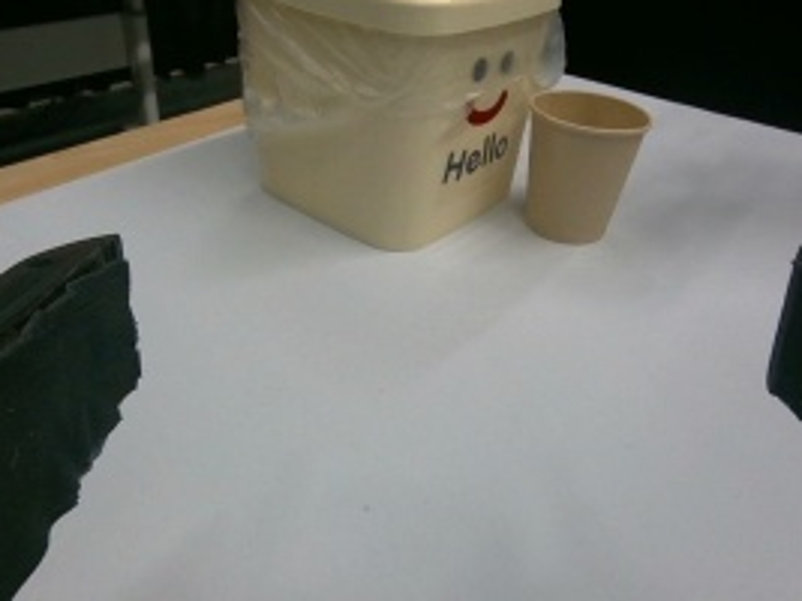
Which one is physically more compact, the cream plastic bin @ [401, 37] or the cup @ [575, 181]? the cup
If the robot picked up the cup @ [575, 181], would it need to carry it left or right to reach the cream plastic bin @ [401, 37]? left
In the displayed image, does the cream plastic bin @ [401, 37] lie down or up relative to the cup @ [575, 181]? up
